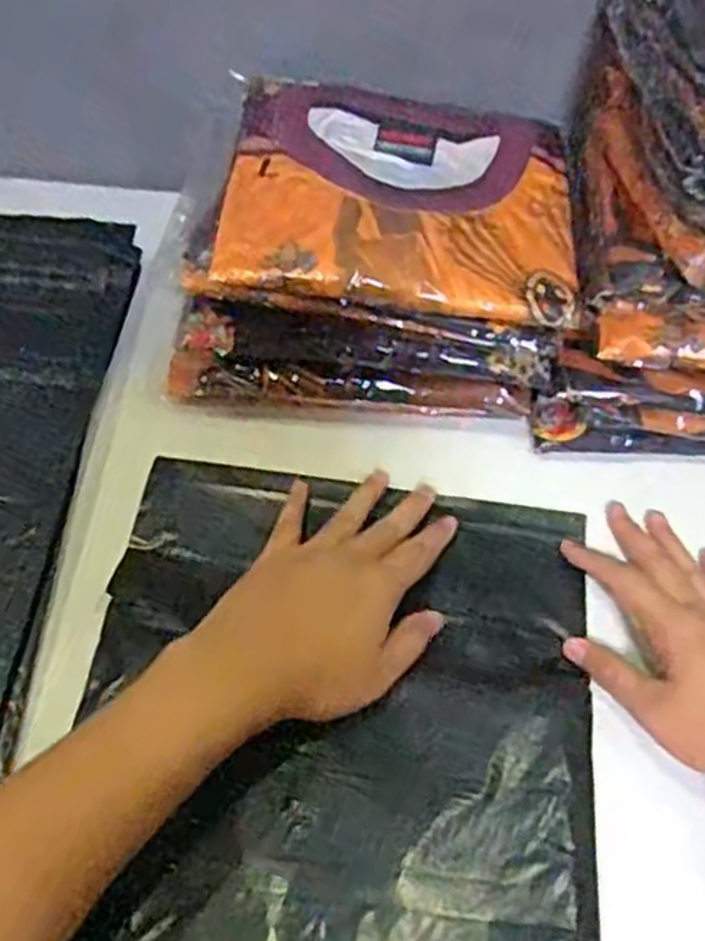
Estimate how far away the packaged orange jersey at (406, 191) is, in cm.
55.5
